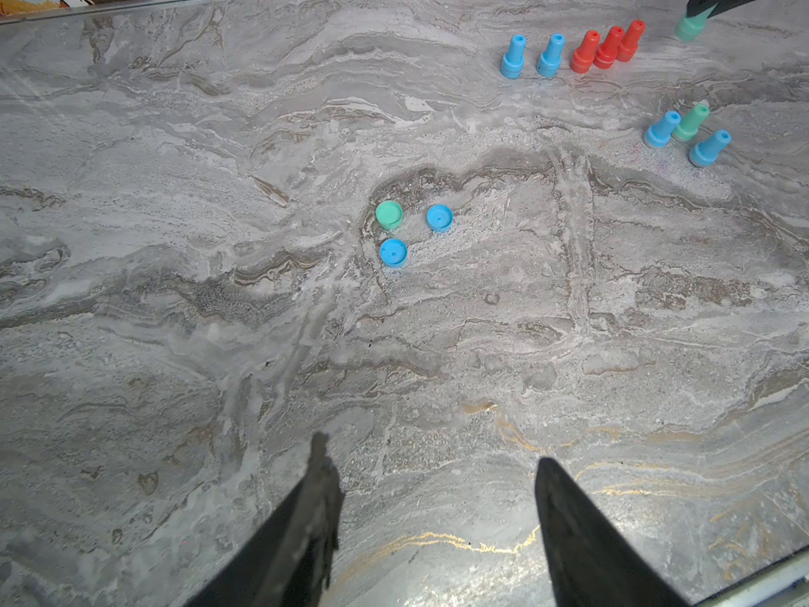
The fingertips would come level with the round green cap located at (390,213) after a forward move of 270 mm.
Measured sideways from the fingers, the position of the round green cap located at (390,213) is 47 mm to the left.
